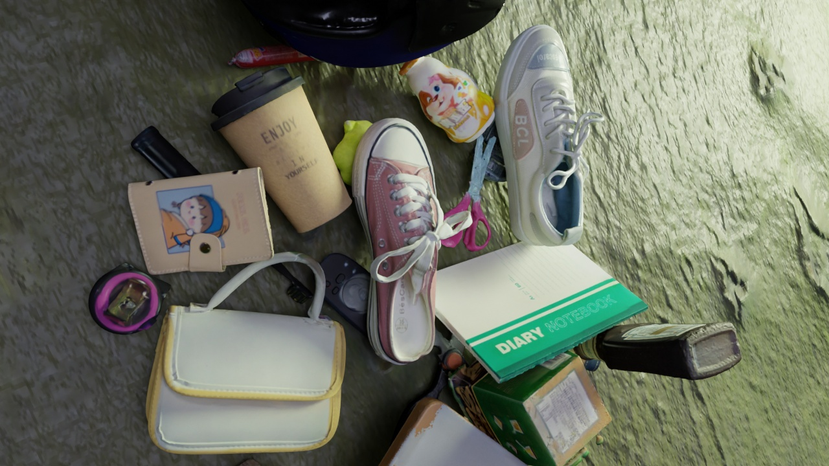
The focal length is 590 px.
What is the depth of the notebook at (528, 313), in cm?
62.9
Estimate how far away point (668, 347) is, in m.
0.577
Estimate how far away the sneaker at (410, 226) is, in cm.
56.1
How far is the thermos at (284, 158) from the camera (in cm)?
54.8
